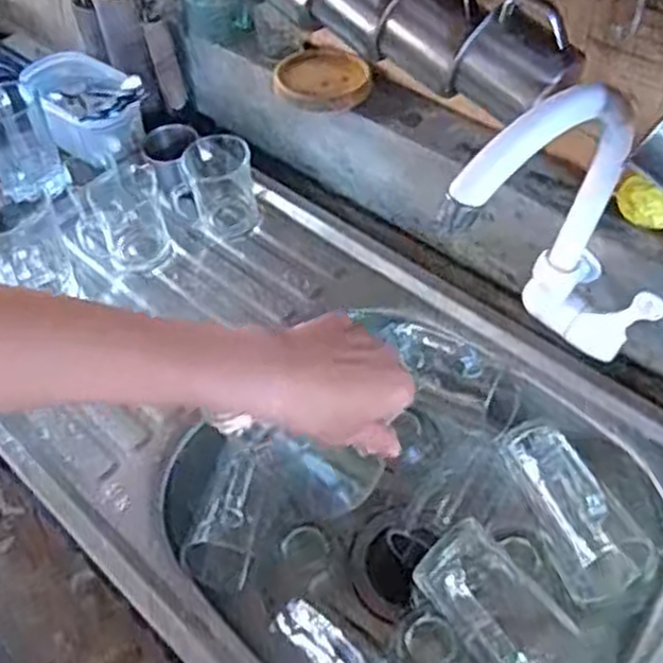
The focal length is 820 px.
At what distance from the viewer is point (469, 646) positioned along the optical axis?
64.3cm

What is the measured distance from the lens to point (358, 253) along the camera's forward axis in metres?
0.870

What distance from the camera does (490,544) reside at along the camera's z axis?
672 millimetres

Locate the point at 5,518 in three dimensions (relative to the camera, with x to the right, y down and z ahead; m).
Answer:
(-0.266, 0.146, 0.699)

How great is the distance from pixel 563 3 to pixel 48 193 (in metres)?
0.596

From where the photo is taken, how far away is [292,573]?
726 mm

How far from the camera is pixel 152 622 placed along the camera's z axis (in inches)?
25.28

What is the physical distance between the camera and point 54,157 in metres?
0.953

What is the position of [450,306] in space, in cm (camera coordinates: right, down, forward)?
(11.5, -3.0, 80.4)

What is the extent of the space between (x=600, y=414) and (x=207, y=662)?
1.208 feet

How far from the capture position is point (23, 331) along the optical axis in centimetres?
45.4

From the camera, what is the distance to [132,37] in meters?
0.920

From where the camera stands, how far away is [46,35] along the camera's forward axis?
1.230 m

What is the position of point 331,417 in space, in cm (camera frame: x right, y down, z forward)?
(0.0, 4.8, 51.1)
